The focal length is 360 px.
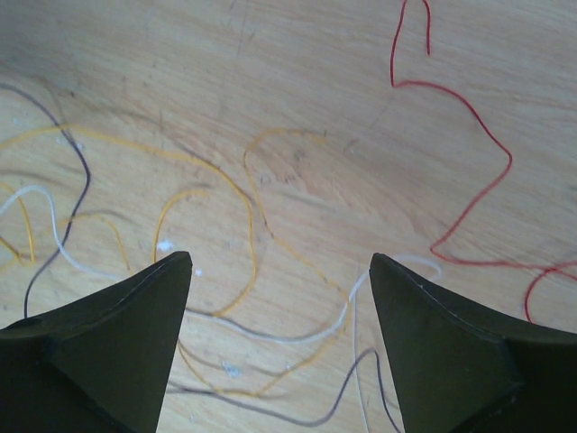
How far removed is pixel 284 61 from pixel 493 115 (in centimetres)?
17.3

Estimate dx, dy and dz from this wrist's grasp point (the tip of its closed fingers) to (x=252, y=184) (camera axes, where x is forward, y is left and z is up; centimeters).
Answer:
(13.5, 2.4, 4.5)

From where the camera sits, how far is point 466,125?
0.925 feet

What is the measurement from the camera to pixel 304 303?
28.7 cm

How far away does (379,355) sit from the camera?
28.8cm

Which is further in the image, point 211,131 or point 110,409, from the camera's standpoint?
point 211,131

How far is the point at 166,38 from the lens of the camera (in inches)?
11.01

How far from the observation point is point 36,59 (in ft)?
0.919

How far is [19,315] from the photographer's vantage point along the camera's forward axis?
28.7cm

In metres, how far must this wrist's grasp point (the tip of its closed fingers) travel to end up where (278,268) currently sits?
0.139

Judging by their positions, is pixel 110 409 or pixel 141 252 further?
pixel 141 252

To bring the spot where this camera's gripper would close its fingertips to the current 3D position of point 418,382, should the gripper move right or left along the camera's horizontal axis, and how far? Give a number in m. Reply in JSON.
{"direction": "right", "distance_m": 0.041}

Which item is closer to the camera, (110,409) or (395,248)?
(110,409)

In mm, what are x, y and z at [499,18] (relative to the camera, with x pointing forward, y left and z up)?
(278, -166, 159)

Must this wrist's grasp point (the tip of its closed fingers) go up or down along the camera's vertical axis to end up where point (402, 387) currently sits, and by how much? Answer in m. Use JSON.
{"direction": "down", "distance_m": 0.035}

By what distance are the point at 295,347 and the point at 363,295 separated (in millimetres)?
70

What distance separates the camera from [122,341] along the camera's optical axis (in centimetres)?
8.7

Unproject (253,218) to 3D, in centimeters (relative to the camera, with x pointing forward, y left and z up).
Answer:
(28.5, 2.9, 0.0)

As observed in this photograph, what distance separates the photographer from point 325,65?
0.920 feet

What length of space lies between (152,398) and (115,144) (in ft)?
0.757

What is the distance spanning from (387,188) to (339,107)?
7.5 cm

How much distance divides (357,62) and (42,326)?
0.905ft

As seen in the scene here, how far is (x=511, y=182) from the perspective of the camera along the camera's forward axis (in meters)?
0.283

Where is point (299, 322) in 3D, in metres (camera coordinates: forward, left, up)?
(0.288, -0.008, -0.084)

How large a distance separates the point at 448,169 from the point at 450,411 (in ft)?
0.779
